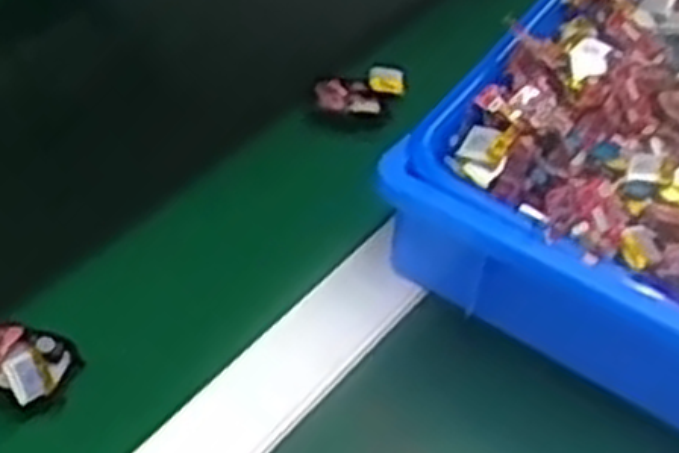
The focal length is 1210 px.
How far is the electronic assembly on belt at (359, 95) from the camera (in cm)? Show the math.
Edge pixels: (314, 107), (406, 84)
Actual size ≈ 5.4 cm
Size in pixels = √((406 − 314)² + (107 − 84)²) = 95 px
Depth = focal length × actual size ÷ size in pixels = 1210 × 5.4 ÷ 95 = 68.8 cm
